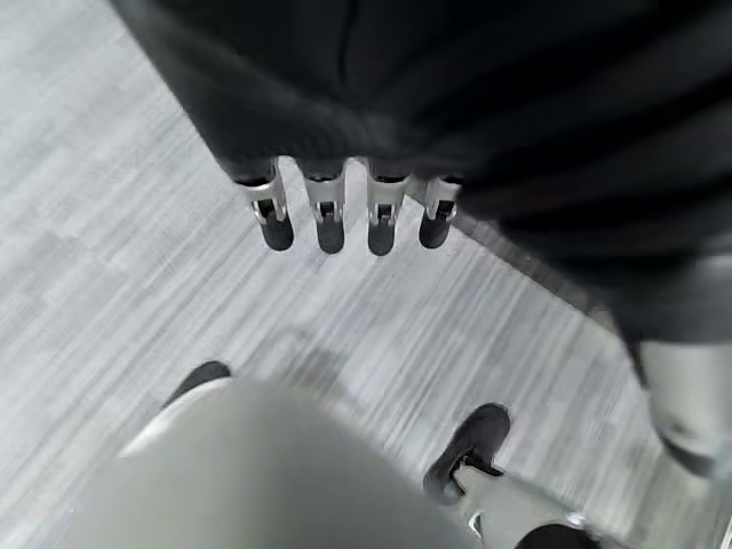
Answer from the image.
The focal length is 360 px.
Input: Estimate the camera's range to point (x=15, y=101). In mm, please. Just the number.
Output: 616
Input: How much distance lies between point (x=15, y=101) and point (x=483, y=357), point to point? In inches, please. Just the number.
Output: 37.3
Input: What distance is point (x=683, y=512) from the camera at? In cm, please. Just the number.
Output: 66.2
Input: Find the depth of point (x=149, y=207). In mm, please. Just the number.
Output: 613
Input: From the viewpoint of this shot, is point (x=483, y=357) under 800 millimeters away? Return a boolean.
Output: True
